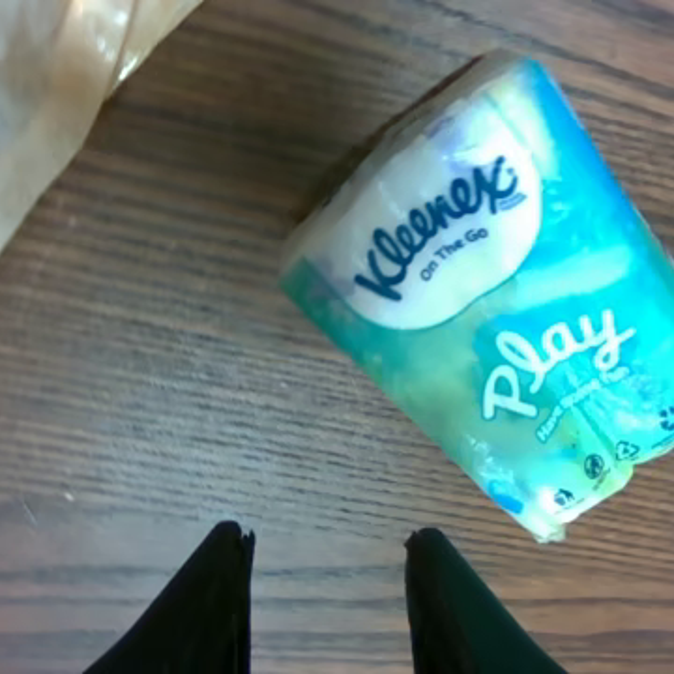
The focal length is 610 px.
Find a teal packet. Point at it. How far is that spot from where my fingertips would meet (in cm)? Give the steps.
Where the fingertips would meet: pixel (345, 557), depth: about 9.5 cm
Teal packet: pixel (478, 270), depth: about 9.0 cm
Ahead = object depth - fingertip depth = 9.0 - 9.5 = -0.5 cm
Right of the fingertips: about 2.0 cm
Down from the fingertips: about -4.4 cm
Straight-line distance = sqrt(ahead^2 + right^2 + down^2) = sqrt((-0.5)^2 + 2.0^2 + (-4.4)^2) = 4.9 cm
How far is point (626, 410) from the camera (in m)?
0.096
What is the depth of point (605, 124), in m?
0.113
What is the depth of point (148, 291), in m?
0.121
